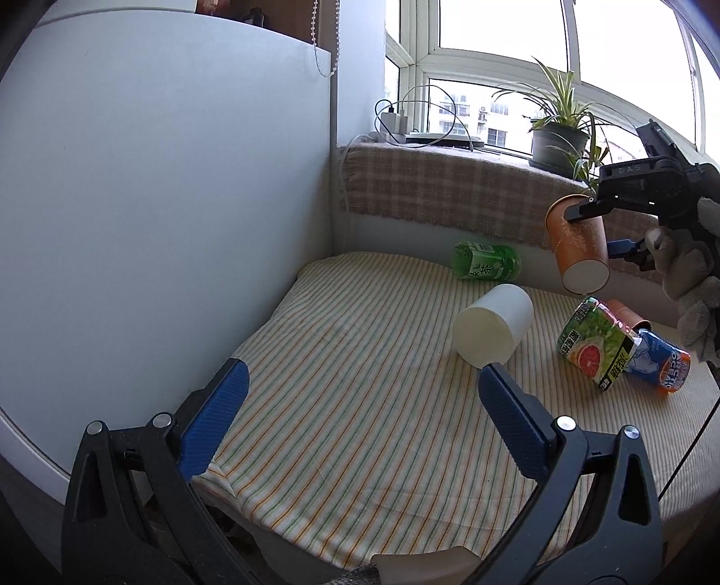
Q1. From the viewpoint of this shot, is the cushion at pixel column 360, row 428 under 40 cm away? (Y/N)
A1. Y

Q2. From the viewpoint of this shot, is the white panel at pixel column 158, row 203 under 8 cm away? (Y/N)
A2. N

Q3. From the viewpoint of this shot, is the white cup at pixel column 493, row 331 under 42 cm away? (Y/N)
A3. Y

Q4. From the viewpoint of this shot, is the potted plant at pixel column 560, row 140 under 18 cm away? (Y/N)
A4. N

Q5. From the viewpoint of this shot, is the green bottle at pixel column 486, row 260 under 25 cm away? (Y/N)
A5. N

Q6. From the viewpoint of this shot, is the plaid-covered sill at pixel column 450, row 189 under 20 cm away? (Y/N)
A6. N

